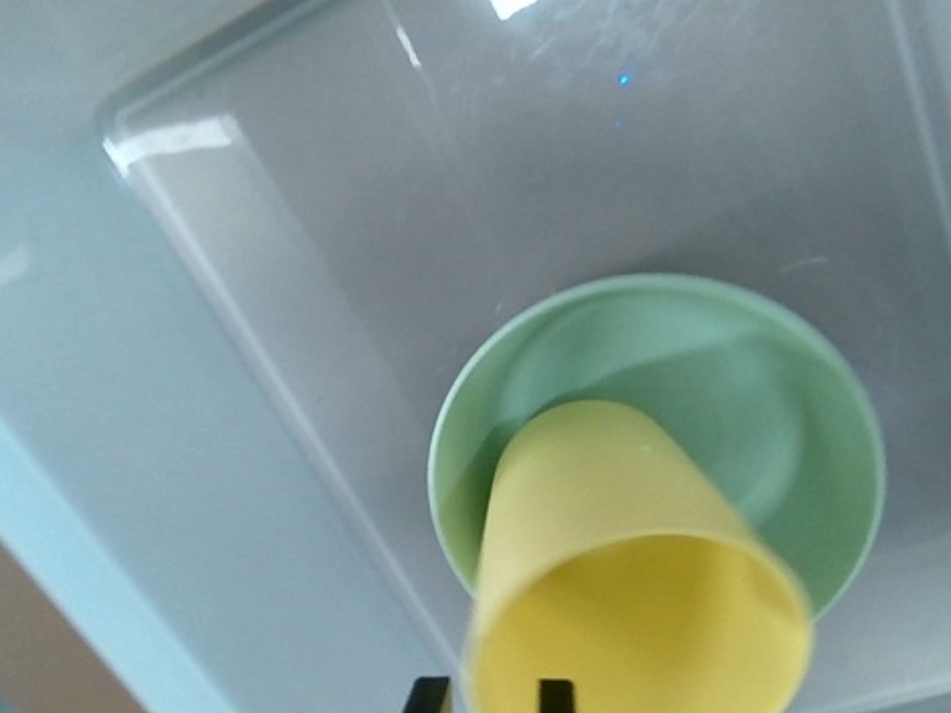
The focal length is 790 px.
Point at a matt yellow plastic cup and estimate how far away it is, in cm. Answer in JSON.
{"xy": [586, 582], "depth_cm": 24.6}
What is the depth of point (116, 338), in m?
0.220
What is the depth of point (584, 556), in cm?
25.4
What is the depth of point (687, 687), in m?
0.206
